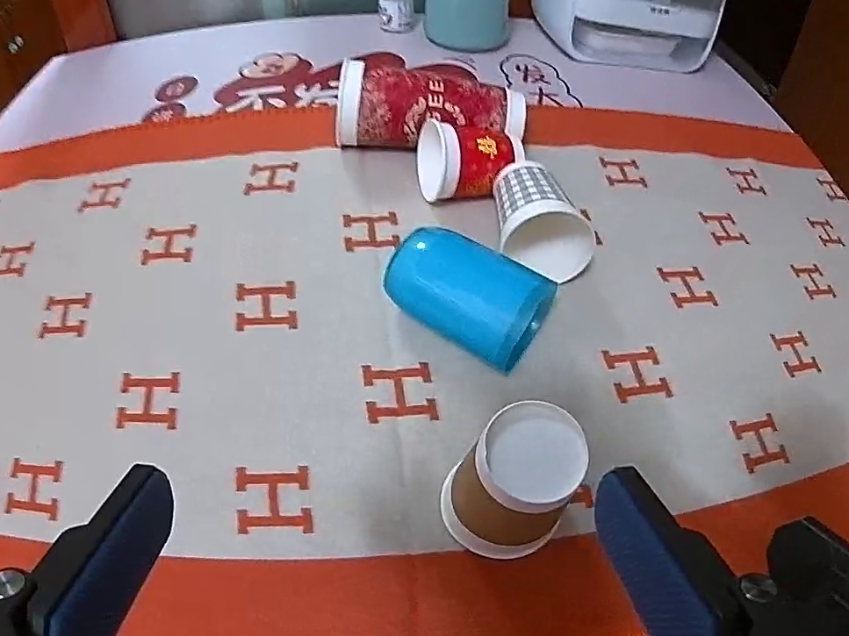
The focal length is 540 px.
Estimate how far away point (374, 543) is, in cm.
30.5
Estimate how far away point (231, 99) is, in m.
0.592
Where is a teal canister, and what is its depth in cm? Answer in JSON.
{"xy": [465, 0], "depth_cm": 59.9}
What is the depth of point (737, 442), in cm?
33.3
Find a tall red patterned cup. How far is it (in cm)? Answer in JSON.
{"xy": [382, 107], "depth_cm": 46.2}
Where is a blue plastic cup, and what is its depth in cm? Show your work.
Position in the image: (475, 296)
Edge pixels: (440, 334), (491, 250)
Size in pixels = √((491 - 440)² + (334 - 250)²) = 98 px
Actual size ≈ 6.6 cm
Distance from the camera = focal length · actual size / size in pixels = 540 · 6.6 / 98 = 36.4 cm
